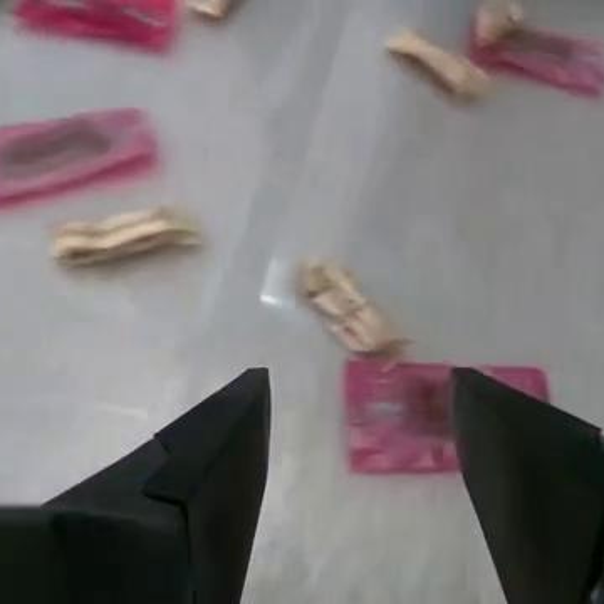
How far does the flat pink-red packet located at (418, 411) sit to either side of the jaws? Right by 4.2 centimeters
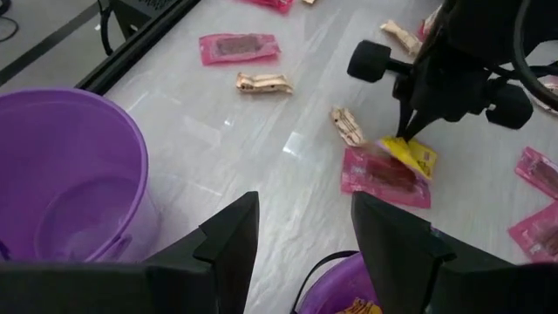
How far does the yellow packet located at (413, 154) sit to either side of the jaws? Right by 15.6 centimeters
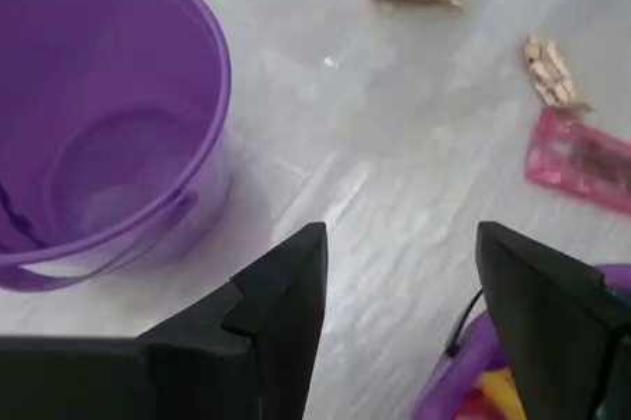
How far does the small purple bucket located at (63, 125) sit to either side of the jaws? Left by 18.9 centimeters
